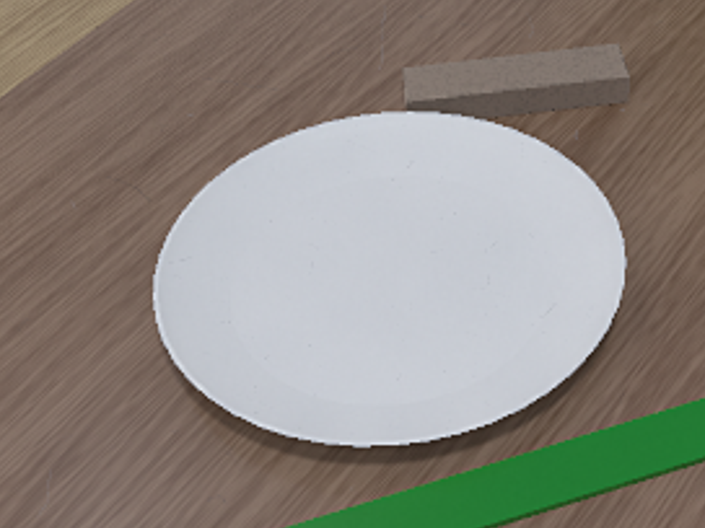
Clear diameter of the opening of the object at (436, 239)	7.2 inches
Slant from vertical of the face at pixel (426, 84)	89°
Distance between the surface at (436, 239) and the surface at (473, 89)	3.5 inches
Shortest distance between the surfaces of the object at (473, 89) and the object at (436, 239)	0.4 inches
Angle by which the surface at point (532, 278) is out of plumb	90°
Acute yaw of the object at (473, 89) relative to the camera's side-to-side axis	3°
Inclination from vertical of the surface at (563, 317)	69°
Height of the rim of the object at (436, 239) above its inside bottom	0.5 inches
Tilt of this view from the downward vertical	46°
